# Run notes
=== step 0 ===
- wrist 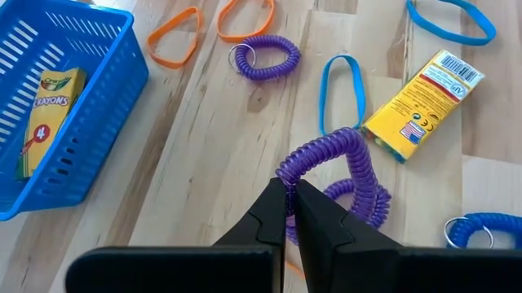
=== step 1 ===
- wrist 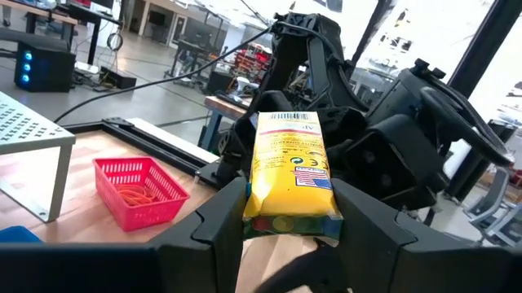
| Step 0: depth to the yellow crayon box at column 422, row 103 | 0.189 m |
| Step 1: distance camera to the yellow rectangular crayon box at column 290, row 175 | 0.101 m |
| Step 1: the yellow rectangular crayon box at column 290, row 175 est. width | 0.031 m |
